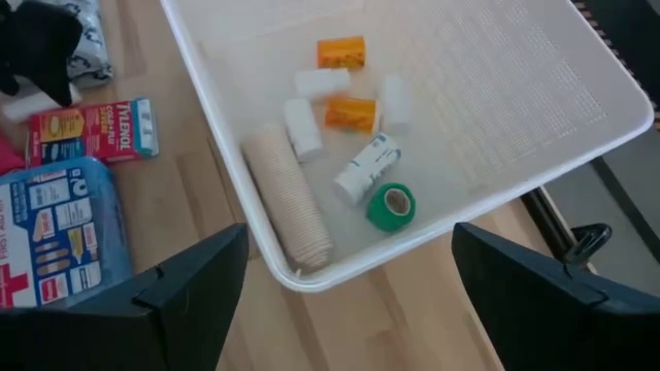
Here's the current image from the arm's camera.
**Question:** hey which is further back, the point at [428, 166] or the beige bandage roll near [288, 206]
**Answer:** The point at [428, 166], it's more distant.

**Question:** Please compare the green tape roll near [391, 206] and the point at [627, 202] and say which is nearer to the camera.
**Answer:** the green tape roll near [391, 206]

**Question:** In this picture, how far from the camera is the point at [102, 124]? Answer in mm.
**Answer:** I'd say 402 mm.

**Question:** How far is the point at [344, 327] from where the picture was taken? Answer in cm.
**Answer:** Maybe 36.3 cm.

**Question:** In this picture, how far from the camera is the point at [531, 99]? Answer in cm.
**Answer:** The point at [531, 99] sits about 31.1 cm away.

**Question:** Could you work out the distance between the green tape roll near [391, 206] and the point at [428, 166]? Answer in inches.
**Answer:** Looks like 3.4 in.

